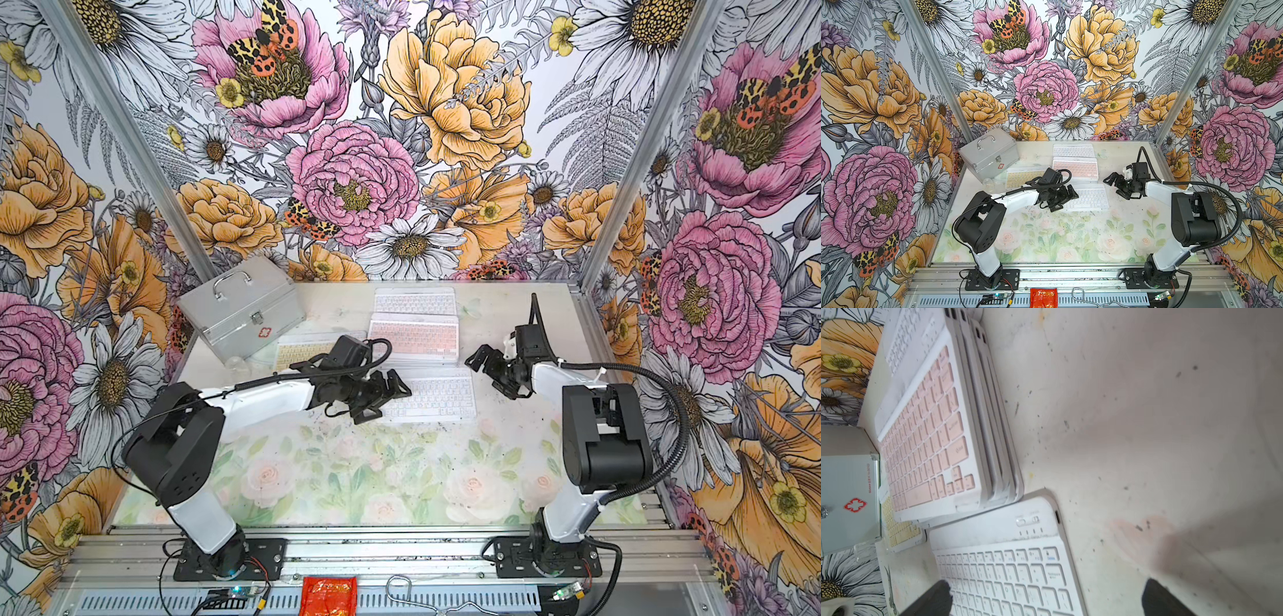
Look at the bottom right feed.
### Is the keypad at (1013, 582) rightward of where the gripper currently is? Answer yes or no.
no

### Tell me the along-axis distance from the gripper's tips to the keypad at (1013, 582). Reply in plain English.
The approach depth from the fingertips to the keypad at (1013, 582) is about 0.064 meters.

